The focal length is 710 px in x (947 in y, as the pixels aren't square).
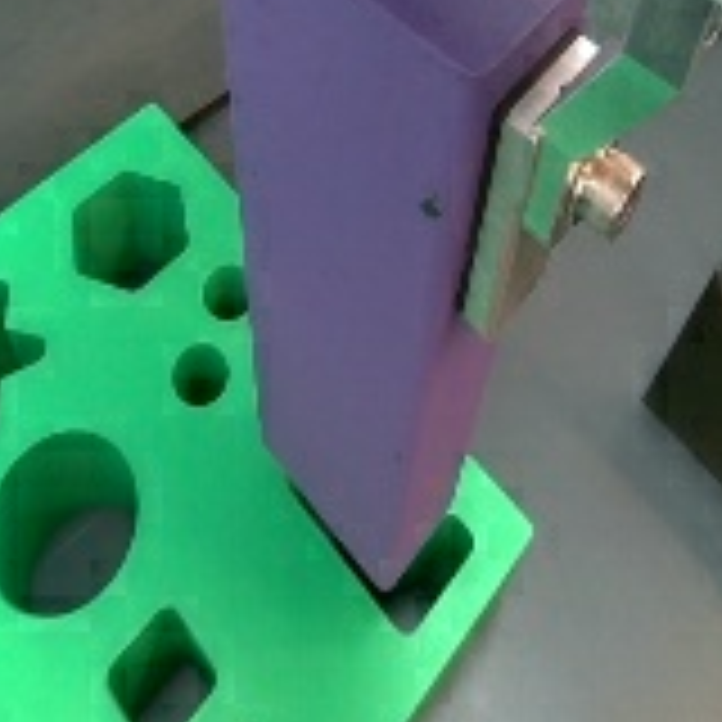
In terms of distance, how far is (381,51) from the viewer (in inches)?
4.24

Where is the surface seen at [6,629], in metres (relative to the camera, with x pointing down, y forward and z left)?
(0.065, 0.226, 0.115)

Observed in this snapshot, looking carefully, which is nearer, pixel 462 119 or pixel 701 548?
pixel 462 119

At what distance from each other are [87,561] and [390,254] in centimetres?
20.5

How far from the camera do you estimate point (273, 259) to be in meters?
0.17

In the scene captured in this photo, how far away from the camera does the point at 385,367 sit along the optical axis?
15.4 centimetres

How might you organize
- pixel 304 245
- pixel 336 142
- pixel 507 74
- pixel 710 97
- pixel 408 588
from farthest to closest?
pixel 710 97 > pixel 408 588 > pixel 304 245 > pixel 336 142 > pixel 507 74

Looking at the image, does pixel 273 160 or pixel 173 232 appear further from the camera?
pixel 173 232

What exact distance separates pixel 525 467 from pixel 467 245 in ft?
0.69

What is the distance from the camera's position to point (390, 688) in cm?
23.0

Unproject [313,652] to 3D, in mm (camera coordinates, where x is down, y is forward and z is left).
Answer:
(70, 232, 16)

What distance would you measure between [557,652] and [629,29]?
231 millimetres

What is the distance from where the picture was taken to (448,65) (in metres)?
0.10

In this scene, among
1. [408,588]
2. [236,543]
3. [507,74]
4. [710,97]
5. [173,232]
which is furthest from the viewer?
[710,97]

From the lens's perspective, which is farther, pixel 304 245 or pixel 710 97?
pixel 710 97

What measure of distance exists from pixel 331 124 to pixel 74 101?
10.92 inches

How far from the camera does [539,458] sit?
324mm

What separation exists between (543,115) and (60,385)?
0.708ft

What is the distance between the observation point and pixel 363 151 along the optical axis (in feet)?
0.40

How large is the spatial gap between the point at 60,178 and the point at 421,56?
0.828ft

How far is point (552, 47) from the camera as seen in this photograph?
0.11m

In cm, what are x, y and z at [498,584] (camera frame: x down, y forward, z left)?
(5.7, 24.7, -4.7)

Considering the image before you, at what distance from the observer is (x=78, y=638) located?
0.23 m
